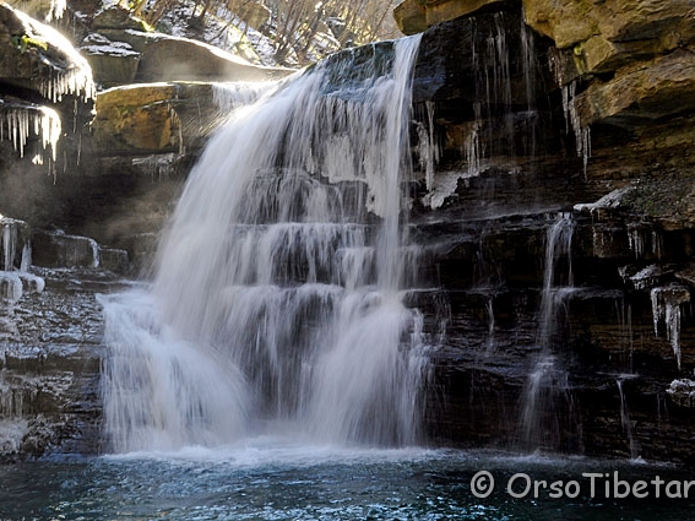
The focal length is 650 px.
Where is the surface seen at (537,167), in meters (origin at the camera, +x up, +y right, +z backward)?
(1.36, 2.77, -9.53)

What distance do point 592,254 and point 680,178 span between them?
150cm

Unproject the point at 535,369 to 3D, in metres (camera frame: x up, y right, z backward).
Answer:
(-1.22, 2.10, -7.33)

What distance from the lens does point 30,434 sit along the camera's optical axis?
23.0ft

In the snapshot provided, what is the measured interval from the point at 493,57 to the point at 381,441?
5755mm

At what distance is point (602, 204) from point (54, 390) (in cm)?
696

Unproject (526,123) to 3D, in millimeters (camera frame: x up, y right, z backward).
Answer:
(2012, 2622, -9585)

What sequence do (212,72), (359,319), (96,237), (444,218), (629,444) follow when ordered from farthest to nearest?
(212,72), (96,237), (444,218), (359,319), (629,444)

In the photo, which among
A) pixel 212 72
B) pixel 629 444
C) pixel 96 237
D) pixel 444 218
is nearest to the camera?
pixel 629 444

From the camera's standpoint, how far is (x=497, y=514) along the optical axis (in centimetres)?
496

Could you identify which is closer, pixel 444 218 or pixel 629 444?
pixel 629 444

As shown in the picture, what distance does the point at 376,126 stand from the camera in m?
10.5

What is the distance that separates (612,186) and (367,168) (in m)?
3.75

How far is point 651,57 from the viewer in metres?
7.63

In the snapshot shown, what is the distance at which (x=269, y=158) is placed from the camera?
11.3m

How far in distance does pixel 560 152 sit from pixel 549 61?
128 cm

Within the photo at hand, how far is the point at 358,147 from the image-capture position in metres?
10.7

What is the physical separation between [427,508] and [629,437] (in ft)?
9.27

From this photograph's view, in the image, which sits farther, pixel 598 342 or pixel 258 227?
pixel 258 227

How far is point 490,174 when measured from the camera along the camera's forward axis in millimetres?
9868

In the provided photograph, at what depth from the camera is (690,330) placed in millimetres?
6884

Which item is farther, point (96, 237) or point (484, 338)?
point (96, 237)

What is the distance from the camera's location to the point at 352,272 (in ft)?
29.9
